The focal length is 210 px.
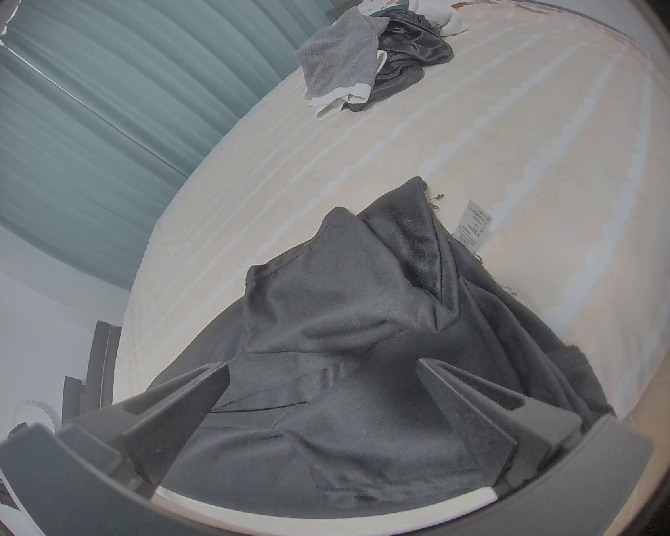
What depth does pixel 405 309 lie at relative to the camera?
12.4 cm

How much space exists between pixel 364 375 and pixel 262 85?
5.430ft

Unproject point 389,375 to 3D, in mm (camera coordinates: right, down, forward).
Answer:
(34, 65, 116)

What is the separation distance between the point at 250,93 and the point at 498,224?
1609mm

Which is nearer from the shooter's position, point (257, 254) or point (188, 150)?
point (257, 254)

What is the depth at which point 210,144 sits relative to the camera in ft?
3.897

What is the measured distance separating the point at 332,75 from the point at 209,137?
1.357 m

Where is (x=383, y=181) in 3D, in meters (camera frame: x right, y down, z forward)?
(0.051, -0.087, 0.197)

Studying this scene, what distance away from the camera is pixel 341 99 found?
0.286m

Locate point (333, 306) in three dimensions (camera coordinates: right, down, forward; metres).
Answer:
(-0.001, 0.028, 0.151)

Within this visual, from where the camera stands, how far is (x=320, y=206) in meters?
0.231

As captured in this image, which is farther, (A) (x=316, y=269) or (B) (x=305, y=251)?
(B) (x=305, y=251)

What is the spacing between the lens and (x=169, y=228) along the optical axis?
70.6cm

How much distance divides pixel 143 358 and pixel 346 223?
1.976 ft

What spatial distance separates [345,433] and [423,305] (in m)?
0.096

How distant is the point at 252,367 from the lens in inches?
6.68

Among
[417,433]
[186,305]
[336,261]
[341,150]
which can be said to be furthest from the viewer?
[186,305]

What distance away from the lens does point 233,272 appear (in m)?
0.275

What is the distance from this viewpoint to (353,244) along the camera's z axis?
16.4cm

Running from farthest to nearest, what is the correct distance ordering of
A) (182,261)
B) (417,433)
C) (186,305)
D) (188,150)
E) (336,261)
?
(188,150)
(182,261)
(186,305)
(336,261)
(417,433)

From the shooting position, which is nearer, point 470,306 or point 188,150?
point 470,306

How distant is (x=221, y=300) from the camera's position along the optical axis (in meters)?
0.265

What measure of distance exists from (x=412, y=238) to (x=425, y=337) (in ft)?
0.225
